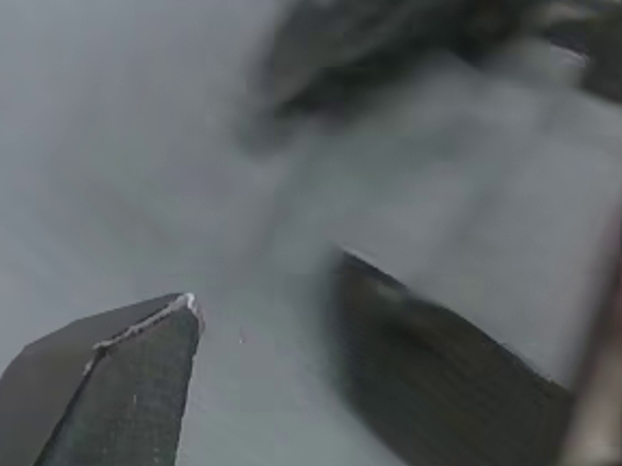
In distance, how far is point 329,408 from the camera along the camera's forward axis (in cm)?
19.7

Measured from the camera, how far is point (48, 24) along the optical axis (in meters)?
0.309

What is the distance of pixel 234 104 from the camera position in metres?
0.273

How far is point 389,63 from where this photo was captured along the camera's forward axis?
0.879 feet

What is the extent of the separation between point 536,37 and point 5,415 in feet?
0.810

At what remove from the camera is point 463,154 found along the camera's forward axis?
0.825 ft

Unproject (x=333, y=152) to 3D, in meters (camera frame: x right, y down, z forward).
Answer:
(0.007, -0.024, 0.254)

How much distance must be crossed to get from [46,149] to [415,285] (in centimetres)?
11.8

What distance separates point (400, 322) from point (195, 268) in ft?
0.181

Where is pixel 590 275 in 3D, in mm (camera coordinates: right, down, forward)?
(76, 11, 222)

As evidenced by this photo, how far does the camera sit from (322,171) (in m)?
0.248

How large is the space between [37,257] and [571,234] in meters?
0.143

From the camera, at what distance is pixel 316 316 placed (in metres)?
0.213

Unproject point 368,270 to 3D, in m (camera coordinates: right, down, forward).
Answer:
(0.015, 0.010, 0.222)

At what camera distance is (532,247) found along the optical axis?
9.00 inches

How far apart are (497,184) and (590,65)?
0.065m

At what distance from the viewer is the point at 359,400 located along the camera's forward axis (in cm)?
19.8
